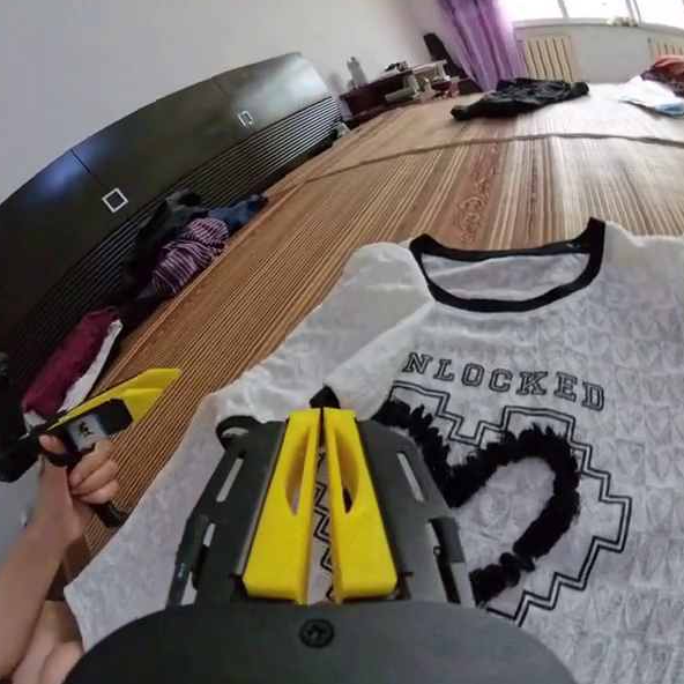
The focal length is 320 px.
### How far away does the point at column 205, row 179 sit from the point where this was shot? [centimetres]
133.4cm.

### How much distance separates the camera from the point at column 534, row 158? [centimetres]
55.1cm.

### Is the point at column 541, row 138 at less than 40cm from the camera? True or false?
False.

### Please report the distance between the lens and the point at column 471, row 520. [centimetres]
19.5cm.

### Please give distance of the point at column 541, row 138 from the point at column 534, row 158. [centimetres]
14.9cm.

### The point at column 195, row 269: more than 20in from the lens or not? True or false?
True.

